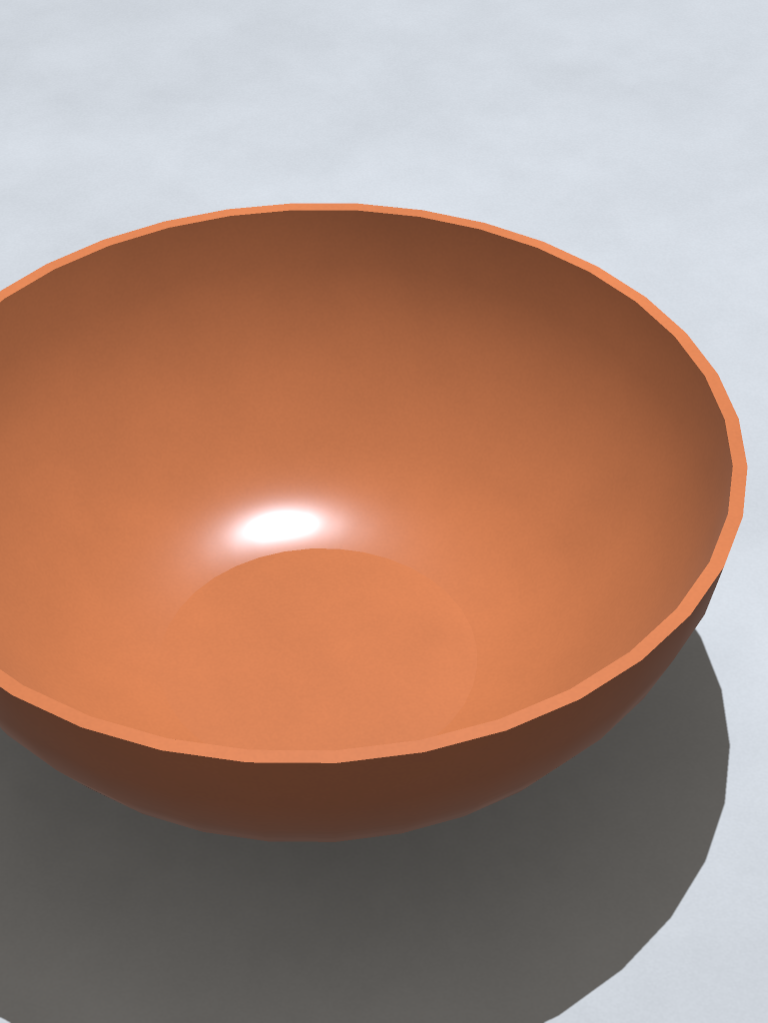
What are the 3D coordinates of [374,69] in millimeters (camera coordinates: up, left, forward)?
(145, 3, 691)

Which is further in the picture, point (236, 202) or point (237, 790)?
point (236, 202)

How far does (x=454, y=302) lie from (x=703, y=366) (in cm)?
7.6

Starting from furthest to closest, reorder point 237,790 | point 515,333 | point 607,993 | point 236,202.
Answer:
1. point 236,202
2. point 515,333
3. point 607,993
4. point 237,790

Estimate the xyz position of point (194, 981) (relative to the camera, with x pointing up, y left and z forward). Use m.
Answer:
(-0.094, 0.038, 0.419)

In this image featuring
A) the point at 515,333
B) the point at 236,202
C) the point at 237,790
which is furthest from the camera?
the point at 236,202

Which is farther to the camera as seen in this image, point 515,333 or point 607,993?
point 515,333

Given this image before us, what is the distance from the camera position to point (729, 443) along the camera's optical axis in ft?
1.438

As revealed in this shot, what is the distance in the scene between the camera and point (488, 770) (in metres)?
0.387

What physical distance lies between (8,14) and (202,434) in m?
0.268

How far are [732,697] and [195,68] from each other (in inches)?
12.54

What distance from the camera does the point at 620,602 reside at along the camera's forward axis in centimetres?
46.7

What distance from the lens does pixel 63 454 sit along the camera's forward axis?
0.496 metres

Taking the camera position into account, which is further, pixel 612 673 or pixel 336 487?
pixel 336 487

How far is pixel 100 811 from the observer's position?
45.2 centimetres

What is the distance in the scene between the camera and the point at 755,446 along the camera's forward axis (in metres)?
0.544

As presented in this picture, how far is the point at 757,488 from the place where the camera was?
0.532m

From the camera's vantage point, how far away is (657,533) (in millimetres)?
467

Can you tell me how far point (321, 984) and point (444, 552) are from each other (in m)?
0.124

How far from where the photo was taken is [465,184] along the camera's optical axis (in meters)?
0.638

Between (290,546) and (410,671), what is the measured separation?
51 mm

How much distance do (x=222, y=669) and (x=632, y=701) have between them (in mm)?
111

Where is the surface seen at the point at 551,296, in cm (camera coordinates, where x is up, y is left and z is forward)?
(5.1, -3.9, 49.5)
